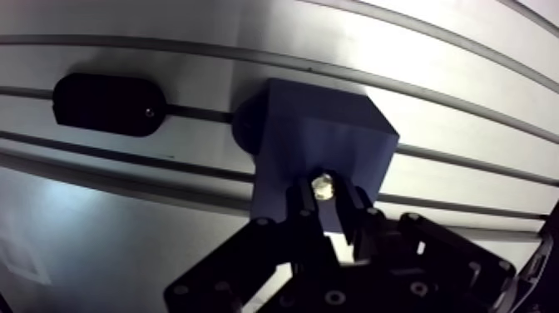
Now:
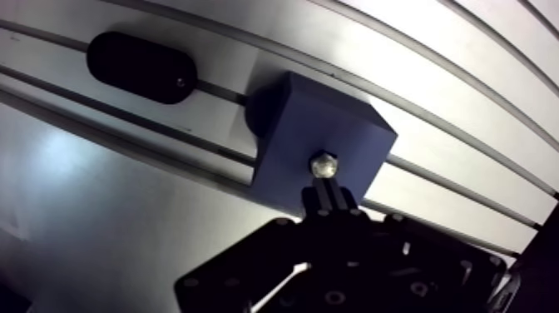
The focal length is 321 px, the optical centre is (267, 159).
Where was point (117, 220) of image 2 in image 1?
[126, 254]
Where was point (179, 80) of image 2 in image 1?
[147, 110]
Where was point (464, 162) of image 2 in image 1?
[474, 135]
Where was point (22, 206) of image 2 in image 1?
[36, 254]
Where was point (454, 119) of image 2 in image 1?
[455, 91]
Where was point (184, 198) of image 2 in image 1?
[183, 224]
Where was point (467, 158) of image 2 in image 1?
[476, 130]
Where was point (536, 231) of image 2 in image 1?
out of view
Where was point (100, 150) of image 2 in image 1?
[90, 192]
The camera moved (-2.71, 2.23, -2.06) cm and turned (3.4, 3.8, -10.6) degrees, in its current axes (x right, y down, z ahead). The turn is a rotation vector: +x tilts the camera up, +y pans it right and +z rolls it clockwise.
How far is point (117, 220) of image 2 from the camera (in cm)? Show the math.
In image 1: (126, 254)
Lens distortion: too large to triangulate
Depth by eye ≈ 30.8 cm
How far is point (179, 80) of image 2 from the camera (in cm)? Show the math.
In image 1: (147, 110)
Lens distortion: too large to triangulate
Depth by eye ≈ 24.1 cm
